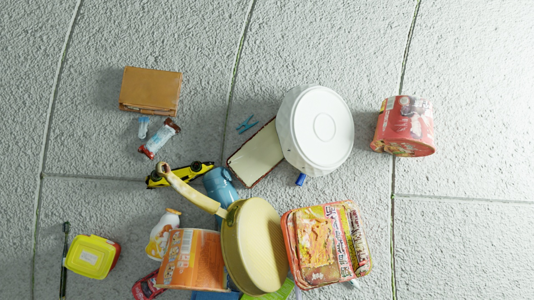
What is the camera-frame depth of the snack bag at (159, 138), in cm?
86.7
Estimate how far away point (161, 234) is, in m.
0.795
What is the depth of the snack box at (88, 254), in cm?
80.7
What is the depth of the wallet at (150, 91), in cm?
87.6
